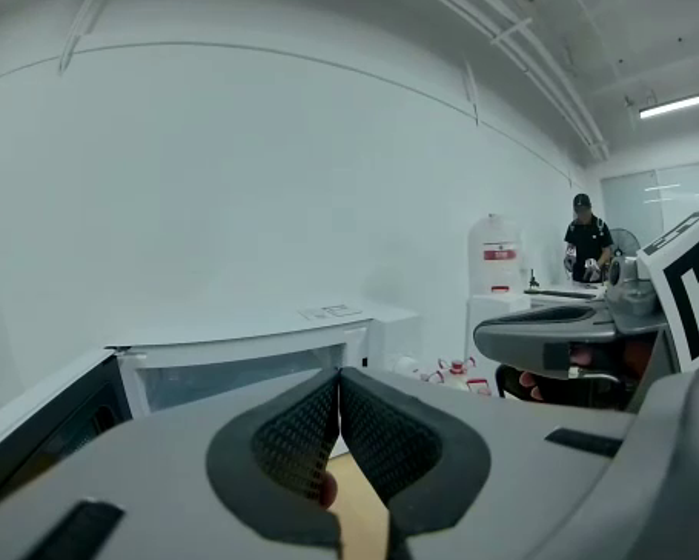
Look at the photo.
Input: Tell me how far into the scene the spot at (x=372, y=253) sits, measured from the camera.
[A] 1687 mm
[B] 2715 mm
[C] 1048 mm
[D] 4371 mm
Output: C
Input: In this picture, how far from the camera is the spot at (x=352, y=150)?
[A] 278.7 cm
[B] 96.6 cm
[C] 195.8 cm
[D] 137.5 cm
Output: B
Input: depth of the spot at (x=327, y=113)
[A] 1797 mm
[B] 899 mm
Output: B
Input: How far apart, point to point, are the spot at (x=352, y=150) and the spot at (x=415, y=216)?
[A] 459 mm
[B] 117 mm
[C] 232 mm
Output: A
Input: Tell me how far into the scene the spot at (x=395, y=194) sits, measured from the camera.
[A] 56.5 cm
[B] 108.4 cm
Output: B
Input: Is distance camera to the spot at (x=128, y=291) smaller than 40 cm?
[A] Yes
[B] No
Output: B
